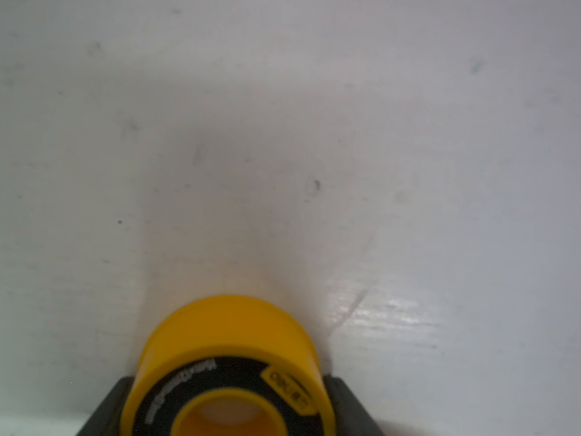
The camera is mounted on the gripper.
Measured from the camera, the surface at (407, 296) is 9.5 centimetres away.
The surface at (192, 147) sits 7.4 centimetres from the camera.
The straight-line distance between the surface at (97, 5) and the surface at (91, 117) is 2.3 centimetres.
Given the surface at (71, 358) and the surface at (97, 5), the farther one from the lens is the surface at (71, 358).
